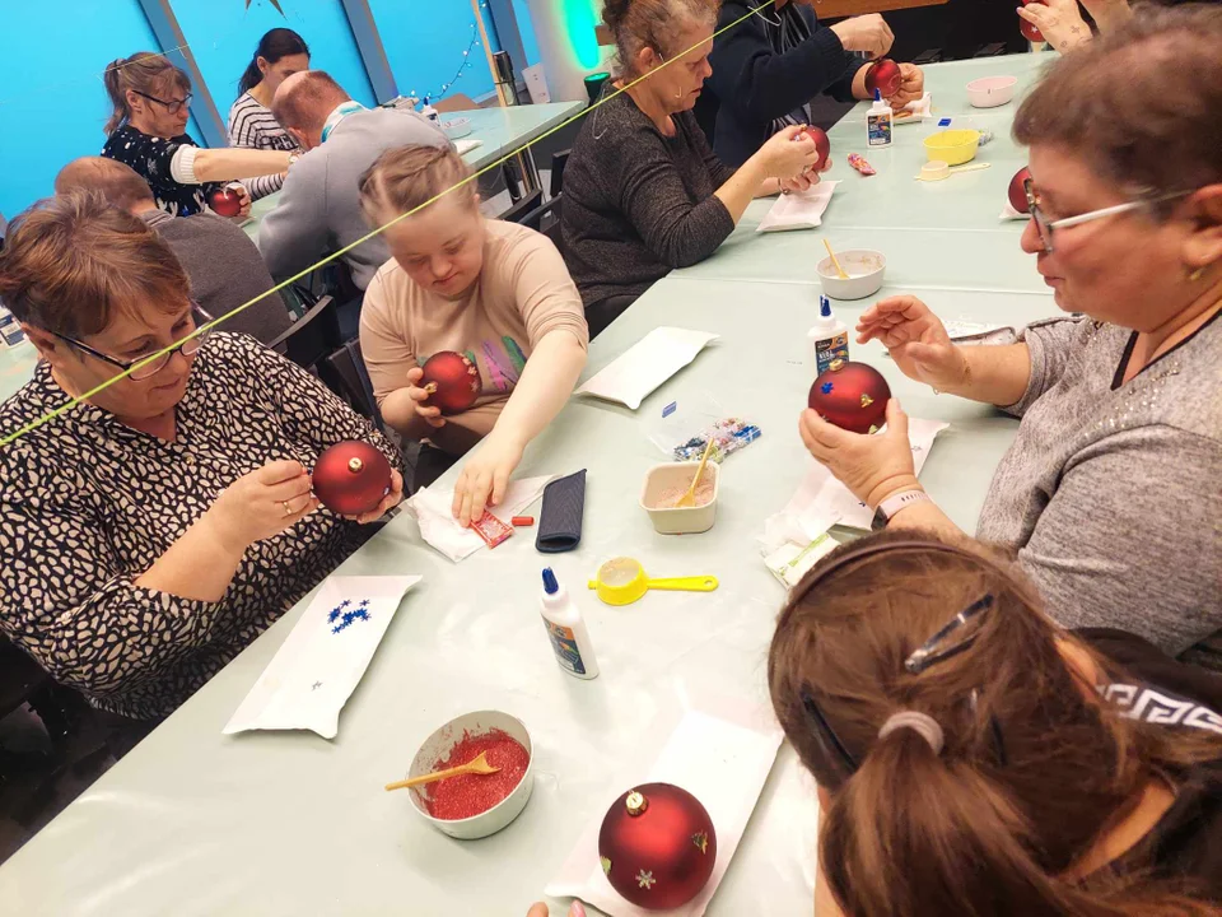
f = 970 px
(1) Which is at less depth: the white glue bottle at 567,631 or the red christmas bauble at 850,396?
Solution: white glue bottle
(2) Which is at less depth: the white paper napkin at 322,657 or the white ceramic bowl at 442,752?
Solution: white ceramic bowl
(3) Which is at less depth: the eyeglasses at 1086,217 or the yellow measuring scoop?
Solution: eyeglasses
(4) Which is at less depth: the point at 514,774 or the point at 971,480?
Solution: point at 514,774
(5) Which is at less depth: the point at 1113,255 or the point at 616,526?
Solution: point at 1113,255
